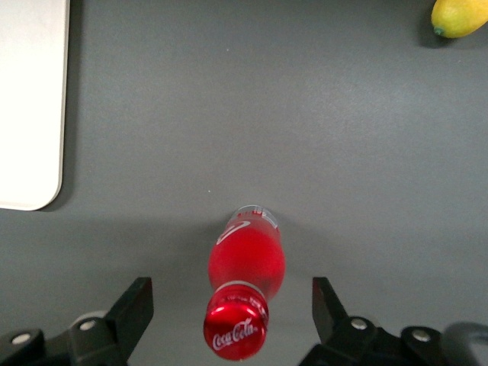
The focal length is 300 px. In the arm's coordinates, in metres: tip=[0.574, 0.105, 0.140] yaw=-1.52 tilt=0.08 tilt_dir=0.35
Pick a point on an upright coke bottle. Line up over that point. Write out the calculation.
Upright coke bottle: pixel (245, 263)
Where the gripper would land: (229, 284)
Error right in the image ≈ 0.008 m
Error up in the image ≈ 0.007 m
Image right, in the arm's axes = (cos(yaw), sin(yaw)) = (cos(-1.52), sin(-1.52)) = (0.051, -0.999)
Image up, in the arm's axes = (-sin(yaw), cos(yaw)) = (0.999, 0.051)
Move = error right × image right + error up × image up = 0.008 × (0.051, -0.999) + 0.007 × (0.999, 0.051) = (0.007, -0.008) m
Target = tip + move = (0.574, 0.105) + (0.007, -0.008) = (0.581, 0.097) m
Distance to move = √(0.007² + (-0.008)²) = 0.011 m
Lined up to begin with (within 0.02 m)? 0.011 < 0.02, so yes
